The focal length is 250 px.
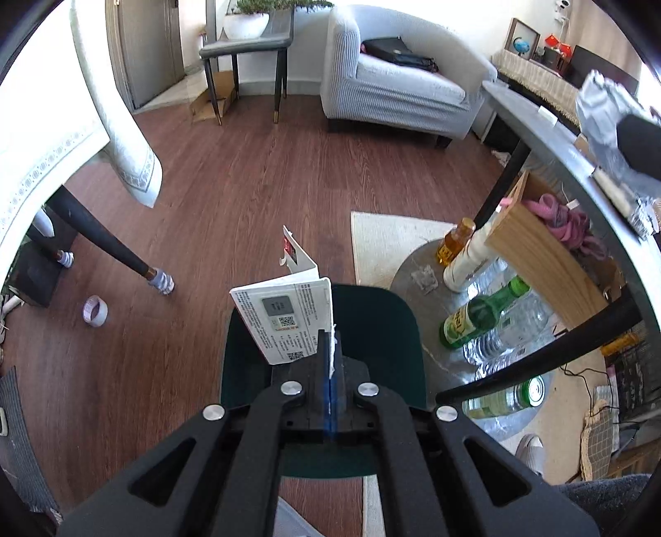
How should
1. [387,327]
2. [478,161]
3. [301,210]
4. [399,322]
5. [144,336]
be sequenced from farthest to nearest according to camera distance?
[478,161] > [301,210] > [144,336] > [387,327] > [399,322]

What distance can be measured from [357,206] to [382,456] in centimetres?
78.0

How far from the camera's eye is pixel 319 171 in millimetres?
858

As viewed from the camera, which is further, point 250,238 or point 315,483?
point 250,238

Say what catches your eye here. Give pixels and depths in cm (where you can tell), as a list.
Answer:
- white cardboard package (285, 318)
- dark green trash bin (372, 331)
- wooden box (537, 255): 22.3 cm

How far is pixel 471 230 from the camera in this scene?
430 millimetres

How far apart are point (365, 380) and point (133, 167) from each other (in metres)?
0.41

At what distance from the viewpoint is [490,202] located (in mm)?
412

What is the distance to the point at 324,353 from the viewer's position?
10.2cm

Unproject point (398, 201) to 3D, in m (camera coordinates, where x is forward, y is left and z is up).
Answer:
(0.816, -0.237, 0.244)

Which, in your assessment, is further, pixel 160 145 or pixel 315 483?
pixel 160 145

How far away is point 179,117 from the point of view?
1.11 meters

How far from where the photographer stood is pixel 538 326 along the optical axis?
0.864ft

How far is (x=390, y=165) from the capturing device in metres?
0.93

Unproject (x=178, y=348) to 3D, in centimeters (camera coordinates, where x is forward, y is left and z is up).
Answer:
(49.8, 34.8, -17.5)

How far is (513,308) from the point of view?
11.81 inches

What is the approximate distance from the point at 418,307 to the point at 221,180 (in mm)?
755

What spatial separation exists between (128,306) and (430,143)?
4.686 feet
